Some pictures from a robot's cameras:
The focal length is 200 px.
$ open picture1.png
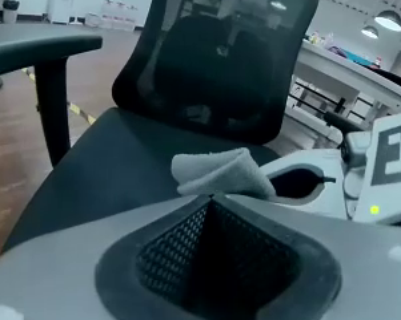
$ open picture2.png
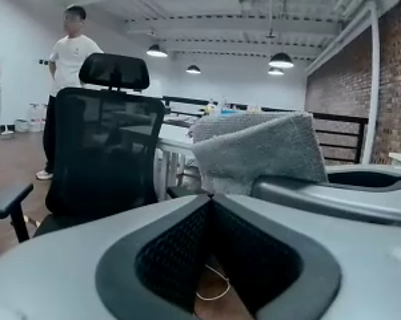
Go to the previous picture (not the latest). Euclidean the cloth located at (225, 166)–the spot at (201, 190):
42 millimetres
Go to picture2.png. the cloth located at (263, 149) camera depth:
131 millimetres
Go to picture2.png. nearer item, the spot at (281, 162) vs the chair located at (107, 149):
the spot at (281, 162)
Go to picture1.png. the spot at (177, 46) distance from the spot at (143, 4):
4028 millimetres
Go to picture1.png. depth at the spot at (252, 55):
481 millimetres
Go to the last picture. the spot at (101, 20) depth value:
3731 millimetres
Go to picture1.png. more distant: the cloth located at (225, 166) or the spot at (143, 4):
the spot at (143, 4)
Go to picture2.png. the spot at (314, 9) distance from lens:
2756 millimetres
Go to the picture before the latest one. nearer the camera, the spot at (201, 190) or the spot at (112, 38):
the spot at (201, 190)
